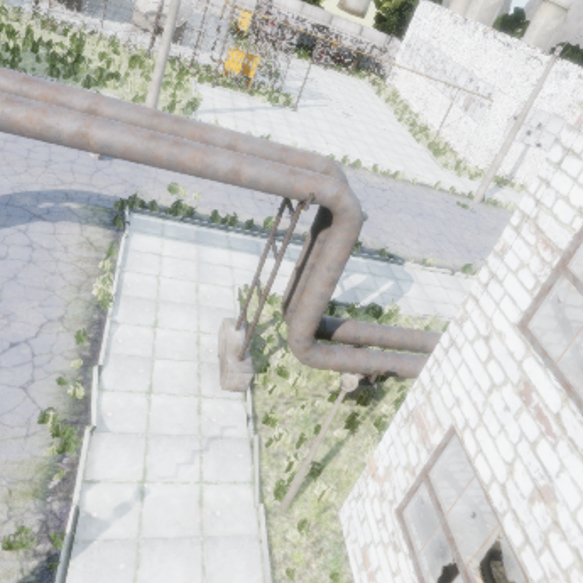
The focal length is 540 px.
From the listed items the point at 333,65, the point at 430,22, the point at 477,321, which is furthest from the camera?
the point at 333,65

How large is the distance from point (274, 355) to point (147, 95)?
14.4 meters

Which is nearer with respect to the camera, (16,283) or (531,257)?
(531,257)

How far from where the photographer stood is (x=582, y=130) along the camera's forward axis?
20.2ft

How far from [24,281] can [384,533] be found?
956 cm

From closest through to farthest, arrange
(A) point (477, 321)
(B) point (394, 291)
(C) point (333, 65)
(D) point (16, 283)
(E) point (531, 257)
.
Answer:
1. (E) point (531, 257)
2. (A) point (477, 321)
3. (D) point (16, 283)
4. (B) point (394, 291)
5. (C) point (333, 65)

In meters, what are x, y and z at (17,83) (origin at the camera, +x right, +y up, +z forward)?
(-4.39, 3.42, 8.95)

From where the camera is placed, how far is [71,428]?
34.2ft

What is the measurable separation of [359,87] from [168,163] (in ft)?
122

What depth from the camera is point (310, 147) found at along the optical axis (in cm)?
2681

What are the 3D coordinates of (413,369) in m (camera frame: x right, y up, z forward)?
(3.03, -1.83, 13.30)

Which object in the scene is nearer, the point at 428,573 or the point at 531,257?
the point at 531,257

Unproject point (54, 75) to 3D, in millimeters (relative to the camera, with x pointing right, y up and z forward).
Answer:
(-9867, 9240, 23069)

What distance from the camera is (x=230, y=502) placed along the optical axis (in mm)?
10537

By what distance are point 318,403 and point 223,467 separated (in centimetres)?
279

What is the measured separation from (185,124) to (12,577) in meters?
7.32

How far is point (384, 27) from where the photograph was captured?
50.9 meters

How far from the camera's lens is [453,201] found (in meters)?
27.5

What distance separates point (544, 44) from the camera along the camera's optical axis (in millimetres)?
47799

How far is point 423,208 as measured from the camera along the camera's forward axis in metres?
25.3

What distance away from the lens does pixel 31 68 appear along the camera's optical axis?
75.2ft

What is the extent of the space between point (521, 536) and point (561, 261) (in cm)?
326

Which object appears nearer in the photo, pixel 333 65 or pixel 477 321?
pixel 477 321
